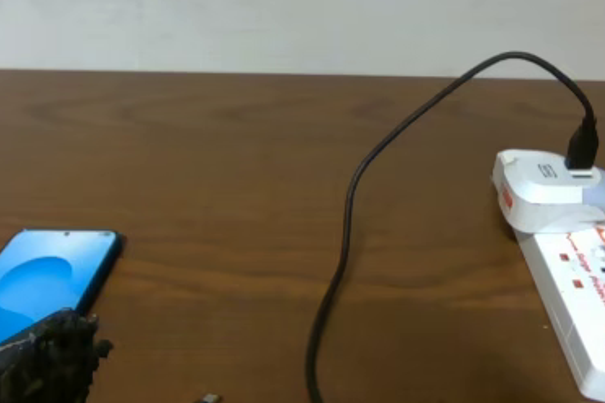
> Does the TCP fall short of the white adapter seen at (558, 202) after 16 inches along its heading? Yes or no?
no
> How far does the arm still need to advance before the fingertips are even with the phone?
That'd be 7.5 inches.
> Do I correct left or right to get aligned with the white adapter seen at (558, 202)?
I'm going with right.
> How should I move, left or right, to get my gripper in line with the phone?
Going by the photo, left.
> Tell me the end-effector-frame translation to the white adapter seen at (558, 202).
Go 5.3 inches right, 3.5 inches down and 8.4 inches forward.
